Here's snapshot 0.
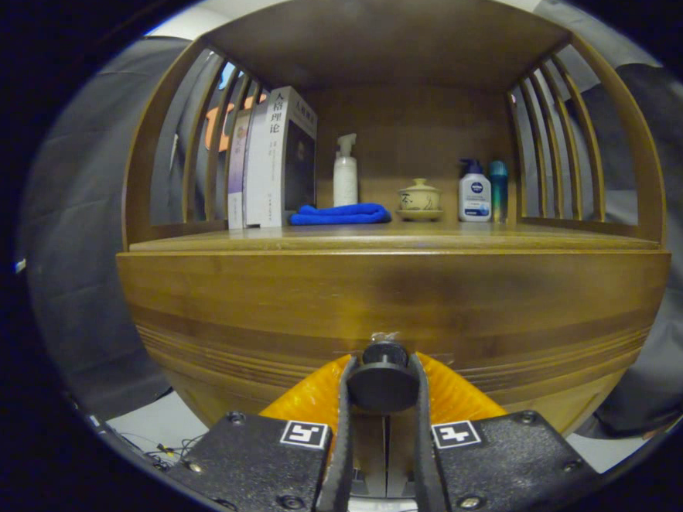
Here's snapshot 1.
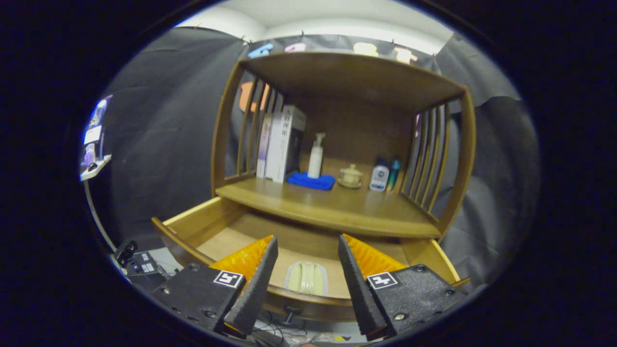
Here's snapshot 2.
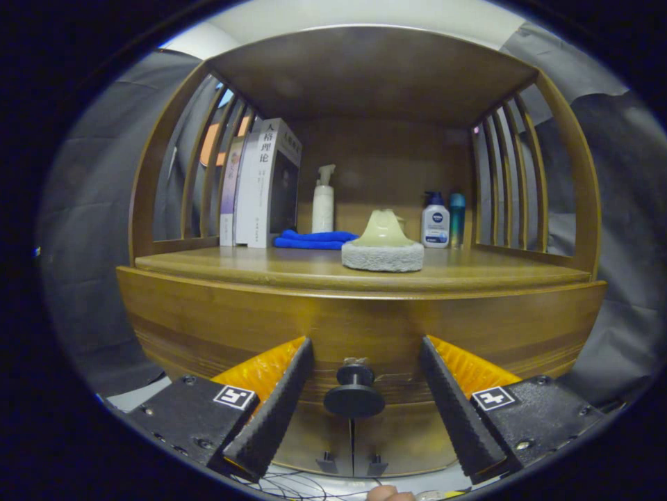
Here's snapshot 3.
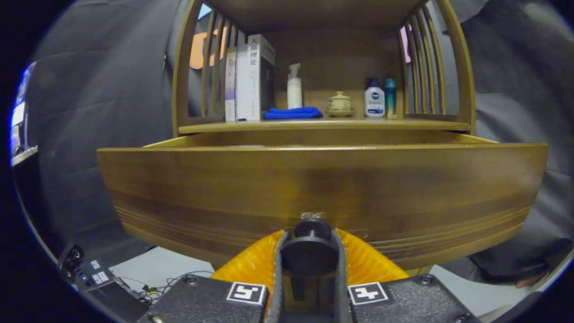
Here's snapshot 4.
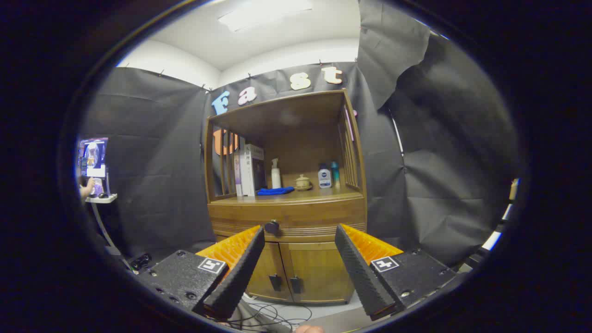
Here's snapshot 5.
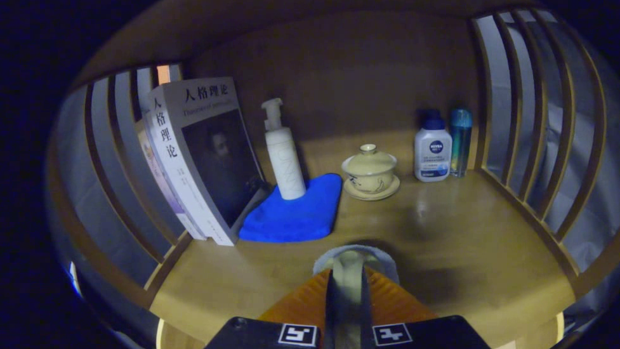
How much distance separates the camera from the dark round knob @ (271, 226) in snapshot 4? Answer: roughly 15.0 inches
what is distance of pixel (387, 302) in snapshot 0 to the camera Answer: roughly 5.1 inches
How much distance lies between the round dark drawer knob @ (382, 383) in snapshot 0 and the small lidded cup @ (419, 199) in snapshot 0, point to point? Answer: roughly 13.8 inches
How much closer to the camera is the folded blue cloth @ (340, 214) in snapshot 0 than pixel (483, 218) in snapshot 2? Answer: 2.7 inches
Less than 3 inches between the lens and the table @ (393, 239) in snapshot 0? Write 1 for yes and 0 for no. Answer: 0
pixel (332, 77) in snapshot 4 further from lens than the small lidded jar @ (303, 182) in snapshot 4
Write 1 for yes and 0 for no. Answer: 1
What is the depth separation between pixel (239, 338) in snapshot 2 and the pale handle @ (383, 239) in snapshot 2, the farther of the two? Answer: roughly 1.3 inches
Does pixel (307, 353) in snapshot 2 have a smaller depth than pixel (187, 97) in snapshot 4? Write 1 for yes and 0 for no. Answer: 1
